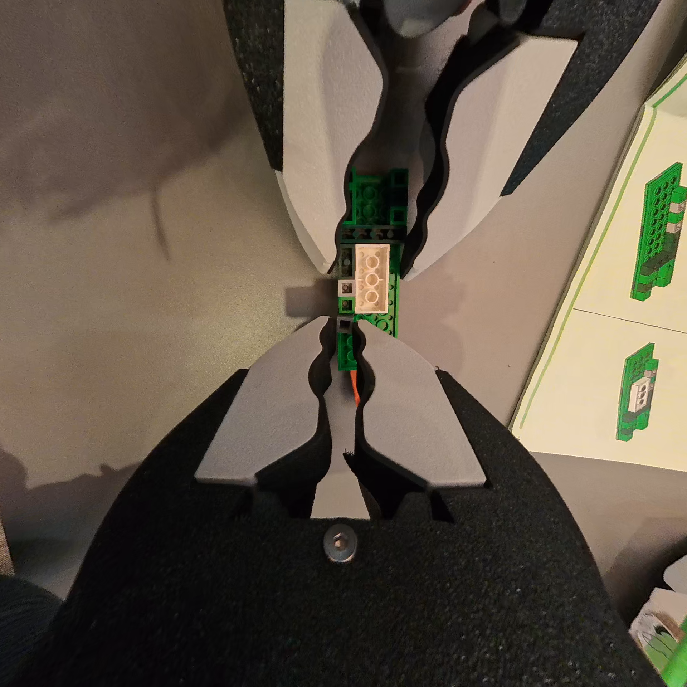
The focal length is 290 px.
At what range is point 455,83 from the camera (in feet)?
0.260

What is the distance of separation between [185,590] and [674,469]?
0.328m

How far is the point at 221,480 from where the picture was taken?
0.206ft

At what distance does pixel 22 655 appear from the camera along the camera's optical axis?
0.133 m

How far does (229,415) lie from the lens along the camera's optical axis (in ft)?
0.256

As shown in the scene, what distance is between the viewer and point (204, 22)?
12.1 cm

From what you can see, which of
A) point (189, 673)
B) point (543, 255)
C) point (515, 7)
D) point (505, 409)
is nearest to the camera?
point (189, 673)

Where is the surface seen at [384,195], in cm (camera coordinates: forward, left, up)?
(13.8, -1.9, 7.1)

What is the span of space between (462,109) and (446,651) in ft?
0.387

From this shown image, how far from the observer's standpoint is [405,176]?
0.130 meters

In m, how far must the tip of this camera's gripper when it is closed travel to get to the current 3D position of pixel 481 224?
0.092

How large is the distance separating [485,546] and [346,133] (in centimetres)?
10.7

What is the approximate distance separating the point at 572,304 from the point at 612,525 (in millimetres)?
194

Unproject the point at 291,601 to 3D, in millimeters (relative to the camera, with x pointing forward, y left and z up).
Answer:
(43, 8, -38)

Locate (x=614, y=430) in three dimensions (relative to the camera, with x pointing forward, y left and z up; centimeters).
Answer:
(19.9, -18.7, -6.0)

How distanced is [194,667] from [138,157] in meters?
0.176

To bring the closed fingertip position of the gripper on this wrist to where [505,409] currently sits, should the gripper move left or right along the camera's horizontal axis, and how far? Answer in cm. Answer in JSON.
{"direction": "right", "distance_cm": 10.7}

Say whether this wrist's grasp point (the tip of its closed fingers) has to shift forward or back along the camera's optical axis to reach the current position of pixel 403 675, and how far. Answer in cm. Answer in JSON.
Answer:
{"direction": "back", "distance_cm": 10.7}

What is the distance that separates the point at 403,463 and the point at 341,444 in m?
0.128

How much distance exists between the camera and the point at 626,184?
0.152 metres

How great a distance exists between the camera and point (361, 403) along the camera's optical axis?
0.094 m

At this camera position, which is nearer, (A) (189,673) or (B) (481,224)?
(A) (189,673)

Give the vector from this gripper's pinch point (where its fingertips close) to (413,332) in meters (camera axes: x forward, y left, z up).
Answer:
(0.026, -0.041, -0.003)

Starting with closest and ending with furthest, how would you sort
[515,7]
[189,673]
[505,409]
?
[189,673] → [515,7] → [505,409]

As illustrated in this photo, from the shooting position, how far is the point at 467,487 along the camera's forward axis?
0.062 m

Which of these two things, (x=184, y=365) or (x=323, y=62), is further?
(x=184, y=365)

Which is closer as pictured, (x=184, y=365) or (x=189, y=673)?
(x=189, y=673)
